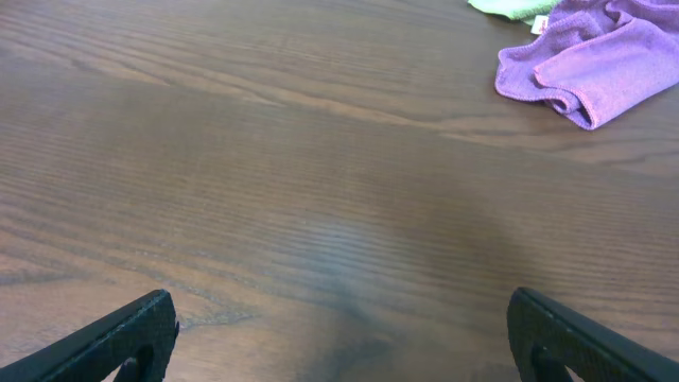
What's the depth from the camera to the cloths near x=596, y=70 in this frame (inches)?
13.6 inches.
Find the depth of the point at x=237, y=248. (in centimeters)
22.3 centimeters.
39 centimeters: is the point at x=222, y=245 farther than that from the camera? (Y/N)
N.
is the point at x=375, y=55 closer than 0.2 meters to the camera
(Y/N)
N.
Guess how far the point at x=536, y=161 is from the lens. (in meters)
0.294 meters.
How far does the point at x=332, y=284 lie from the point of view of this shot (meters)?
0.214 meters.
